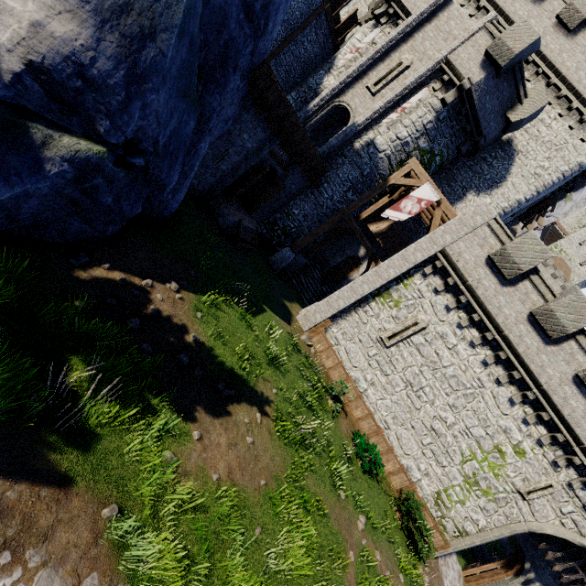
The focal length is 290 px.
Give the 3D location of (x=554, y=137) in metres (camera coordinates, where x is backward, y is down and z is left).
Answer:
(-17.98, -9.53, -16.05)

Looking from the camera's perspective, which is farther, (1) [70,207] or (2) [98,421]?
(1) [70,207]

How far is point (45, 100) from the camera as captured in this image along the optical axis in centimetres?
502

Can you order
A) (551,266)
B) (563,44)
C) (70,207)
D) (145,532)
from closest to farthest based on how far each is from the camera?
(145,532)
(70,207)
(563,44)
(551,266)

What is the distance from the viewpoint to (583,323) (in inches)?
468

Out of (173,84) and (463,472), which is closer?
(173,84)

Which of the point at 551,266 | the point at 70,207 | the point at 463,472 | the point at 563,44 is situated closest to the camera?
the point at 70,207

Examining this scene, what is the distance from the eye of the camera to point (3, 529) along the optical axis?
331cm

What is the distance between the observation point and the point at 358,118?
17562mm

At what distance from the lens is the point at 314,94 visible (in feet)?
62.2

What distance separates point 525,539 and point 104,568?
2079 centimetres

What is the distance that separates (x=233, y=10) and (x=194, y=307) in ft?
26.3

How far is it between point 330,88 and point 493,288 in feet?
48.8

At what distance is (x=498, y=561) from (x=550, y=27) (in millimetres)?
31408

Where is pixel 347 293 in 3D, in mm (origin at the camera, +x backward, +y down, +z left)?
(-15609, 24, -2902)

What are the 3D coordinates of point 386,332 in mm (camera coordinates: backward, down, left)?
(-15320, 2083, -4907)

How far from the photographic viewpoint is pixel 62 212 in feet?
20.1

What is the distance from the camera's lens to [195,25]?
6.27m

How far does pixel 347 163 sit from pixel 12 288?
17507mm

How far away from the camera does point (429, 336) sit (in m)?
14.7

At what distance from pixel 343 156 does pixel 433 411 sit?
50.6 feet

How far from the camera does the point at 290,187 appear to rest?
58.6 ft

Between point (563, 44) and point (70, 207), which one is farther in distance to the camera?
point (563, 44)
